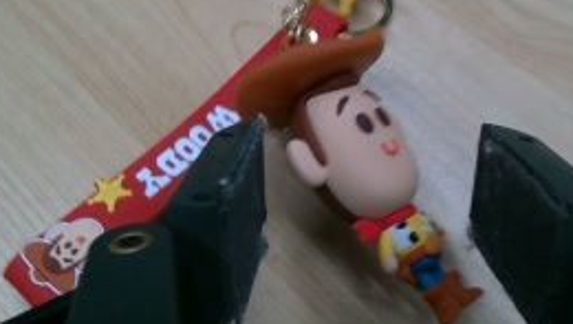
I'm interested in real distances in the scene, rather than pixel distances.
need distance point [362, 1] to point [278, 20]
Reply in plain English.
Answer:
Point [362, 1] and point [278, 20] sit about 2.8 centimeters from each other.
Identify whichever of point [437, 181] and point [278, 20] lies farther from the camera. Reply in plain English.
Answer:
Between point [437, 181] and point [278, 20], the more distant from the lens is point [278, 20].
From where this photo was taken, how far away is point [455, 254]? Reply in plain English.
Answer:
The estimated depth of point [455, 254] from the camera is 11.5 centimeters.
So is point [382, 173] further from the camera than 6 centimeters, would you say? (yes/no)
Answer:
yes
depth of point [342, 1]
Reply in plain English.
Answer:
Point [342, 1] lies at roughly 14.2 centimeters from the camera.
Tell me the distance from the camera to point [362, 1]. Reply in plain English.
Answer:
From the lens, point [362, 1] is about 15.1 centimeters away.
